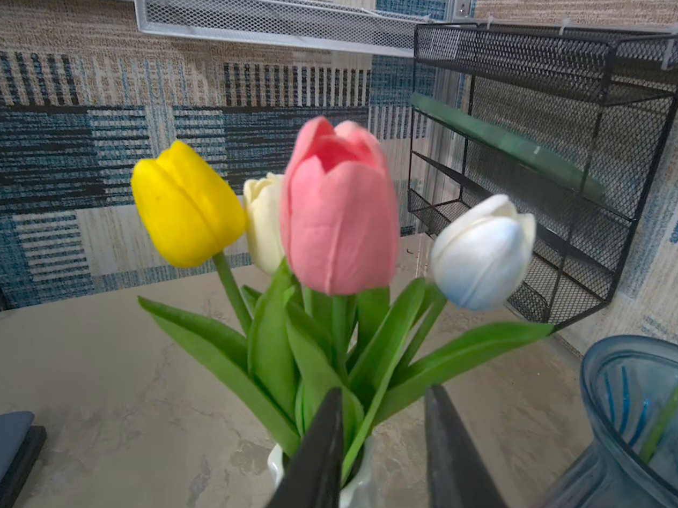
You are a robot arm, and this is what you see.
> Would a move to the left bring the gripper in line with the pink tulip at 339,203?
yes
> Relative to my fingertips, how far to the side is the white tulip at 482,250? A rough figure will do. Write numbers in words.
three centimetres to the right
> Lateral offset, tool tip to the yellow tulip at 189,207? A rough figure will do. Write numbers in words.
seven centimetres to the left
> In the direction the fingers point, how far is the little white vase at 356,505 ahead of the jaws? A rough figure will do. Write numbers in words.
three centimetres
> how far forward along the approach axis is the yellow tulip at 189,207 relative to the finger tips
A rough figure will do. Write numbers in words.
five centimetres
> The pink tulip at 339,203 is how far from the camera? A rough figure will do. Write numbers in words.
nine centimetres
